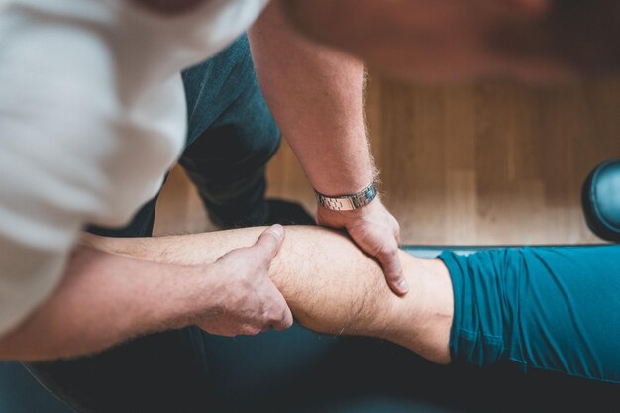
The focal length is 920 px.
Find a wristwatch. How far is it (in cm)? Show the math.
Pixel: (348, 199)
Opposite edges: (319, 203), (376, 194)
Apparent span = √((376 - 319)² + (203 - 194)²) = 58 px
True span ≈ 6.5 cm
Depth = focal length × true span / apparent span = 920 × 6.5 / 58 = 103.1 cm
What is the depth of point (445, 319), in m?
1.054
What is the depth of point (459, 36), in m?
0.634
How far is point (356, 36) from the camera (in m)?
0.636
